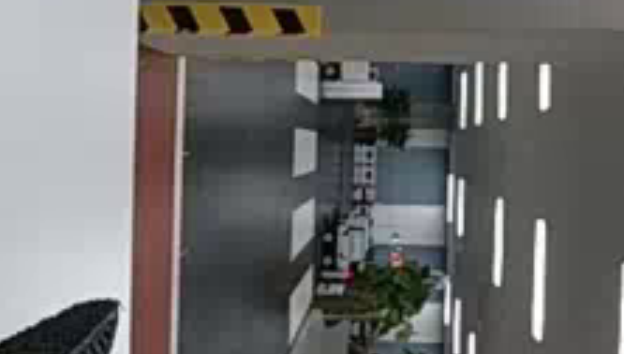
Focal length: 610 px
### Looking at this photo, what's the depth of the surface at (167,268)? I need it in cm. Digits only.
316.7

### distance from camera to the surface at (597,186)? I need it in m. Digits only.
4.588

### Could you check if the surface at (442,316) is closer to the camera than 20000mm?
yes

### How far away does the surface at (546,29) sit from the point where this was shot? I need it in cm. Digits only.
200.5

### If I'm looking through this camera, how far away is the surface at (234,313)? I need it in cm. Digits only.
450.1

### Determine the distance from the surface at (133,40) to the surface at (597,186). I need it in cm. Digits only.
466.7

